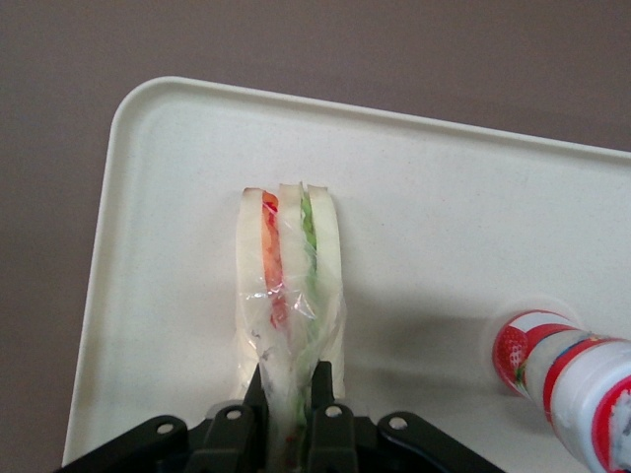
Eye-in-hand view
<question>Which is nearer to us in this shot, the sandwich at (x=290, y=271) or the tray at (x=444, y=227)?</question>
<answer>The sandwich, by the look of it.</answer>
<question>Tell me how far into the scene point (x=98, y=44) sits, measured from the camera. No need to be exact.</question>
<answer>The depth is 9 in.</answer>
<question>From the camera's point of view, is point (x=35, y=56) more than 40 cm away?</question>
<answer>nope</answer>
